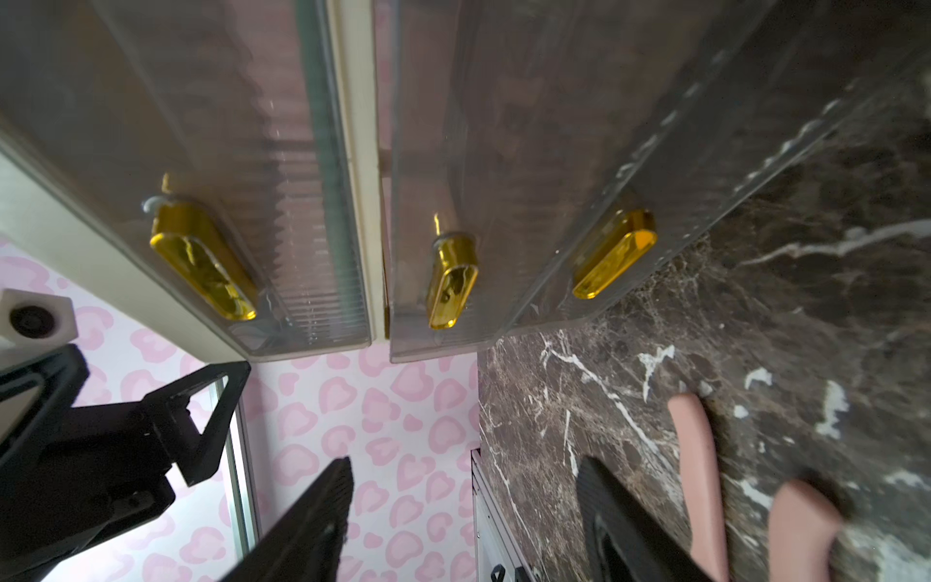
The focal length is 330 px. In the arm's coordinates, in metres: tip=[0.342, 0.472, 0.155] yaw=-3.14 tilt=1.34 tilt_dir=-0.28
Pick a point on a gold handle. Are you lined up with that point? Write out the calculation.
Gold handle: at (454, 247)
Going straight down, the gripper lands at: (808, 417)
Offset right in the picture ≈ -0.020 m
Offset up in the picture ≈ 0.061 m
Picture right, in the arm's axes = (cos(yaw), sin(yaw)) = (cos(-3.14), sin(-3.14)) = (-1.000, -0.002)
Picture up, in the arm's axes = (-sin(yaw), cos(yaw)) = (0.002, -1.000)
Move = offset right · picture right + offset up · picture up = -0.020 · (-1.000, -0.002) + 0.061 · (0.002, -1.000) = (0.020, -0.061) m
Target = tip + move = (0.342, 0.472) + (0.020, -0.061) = (0.362, 0.411) m
Distance to move = √(0.020² + (-0.061)²) = 0.064 m
Lined up (within 0.02 m)? 0.064 ≥ 0.02, so no
